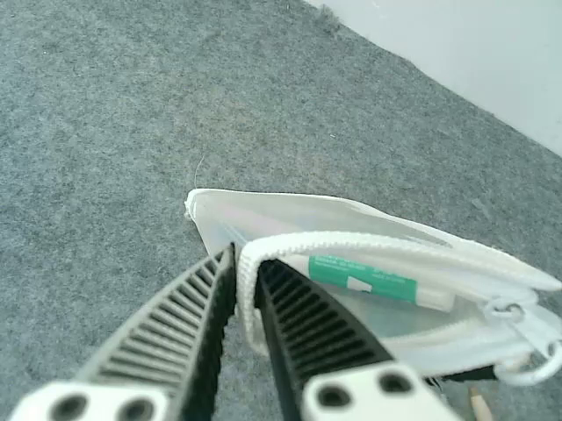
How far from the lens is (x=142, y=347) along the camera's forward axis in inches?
3.47

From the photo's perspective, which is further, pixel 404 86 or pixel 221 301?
pixel 404 86

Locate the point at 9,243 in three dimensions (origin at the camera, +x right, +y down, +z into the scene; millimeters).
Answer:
(-183, 20, 267)

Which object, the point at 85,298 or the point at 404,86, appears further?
the point at 404,86

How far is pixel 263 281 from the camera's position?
0.389ft

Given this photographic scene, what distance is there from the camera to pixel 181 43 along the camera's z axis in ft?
1.186

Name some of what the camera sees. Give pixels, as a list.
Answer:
- pouch (290,215)

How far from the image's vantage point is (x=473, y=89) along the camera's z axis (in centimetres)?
42.0

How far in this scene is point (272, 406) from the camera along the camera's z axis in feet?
0.816

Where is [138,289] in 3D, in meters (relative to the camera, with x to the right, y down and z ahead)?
(-0.095, 0.050, 0.264)

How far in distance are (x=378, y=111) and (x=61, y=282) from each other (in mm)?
292

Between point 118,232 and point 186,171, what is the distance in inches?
2.67

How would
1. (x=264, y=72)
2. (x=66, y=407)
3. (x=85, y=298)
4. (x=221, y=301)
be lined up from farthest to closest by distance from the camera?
(x=264, y=72), (x=85, y=298), (x=221, y=301), (x=66, y=407)

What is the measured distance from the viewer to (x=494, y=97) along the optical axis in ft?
1.355

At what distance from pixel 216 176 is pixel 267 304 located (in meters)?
0.213

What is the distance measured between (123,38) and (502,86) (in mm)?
372

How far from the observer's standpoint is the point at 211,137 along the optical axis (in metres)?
0.324

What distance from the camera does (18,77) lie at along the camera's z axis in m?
0.321
